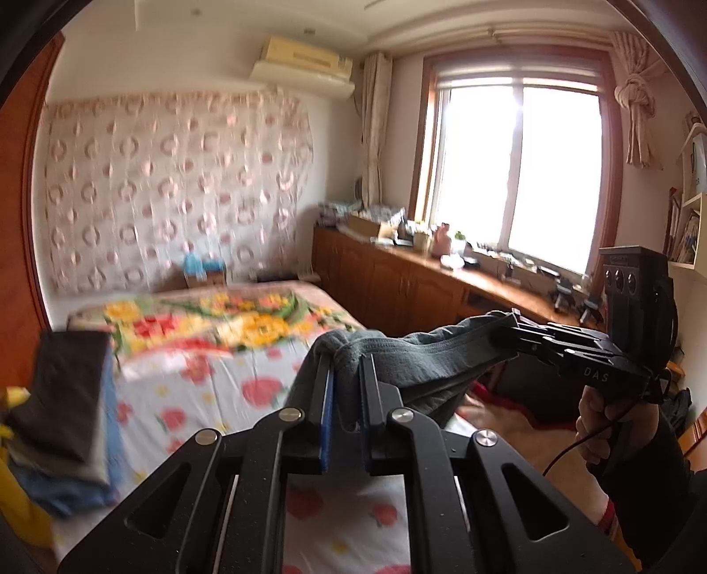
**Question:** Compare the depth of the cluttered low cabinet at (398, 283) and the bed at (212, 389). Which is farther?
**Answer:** the cluttered low cabinet

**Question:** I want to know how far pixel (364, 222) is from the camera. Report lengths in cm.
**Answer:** 192.4 centimetres

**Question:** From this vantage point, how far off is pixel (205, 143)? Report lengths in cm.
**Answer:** 151.9 centimetres

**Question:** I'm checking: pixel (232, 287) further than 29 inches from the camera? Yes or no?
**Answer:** yes

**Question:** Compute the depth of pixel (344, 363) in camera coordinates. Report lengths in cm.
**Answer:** 11.3 centimetres

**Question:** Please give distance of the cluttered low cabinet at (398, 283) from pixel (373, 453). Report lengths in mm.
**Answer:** 1664 millimetres

